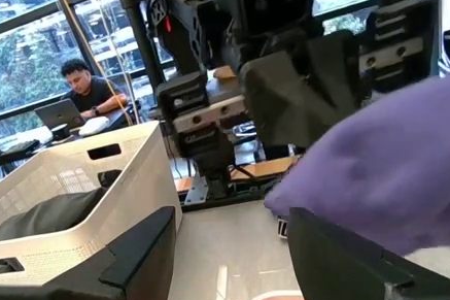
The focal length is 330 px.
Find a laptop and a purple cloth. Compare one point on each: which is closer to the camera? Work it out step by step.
Laptop: pixel (61, 113), depth ≈ 233.1 cm
Purple cloth: pixel (388, 177), depth ≈ 11.1 cm
Comparison: 11.1 < 233.1
Closer: purple cloth
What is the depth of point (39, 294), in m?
0.04
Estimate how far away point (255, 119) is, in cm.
21.0
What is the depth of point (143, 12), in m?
1.00
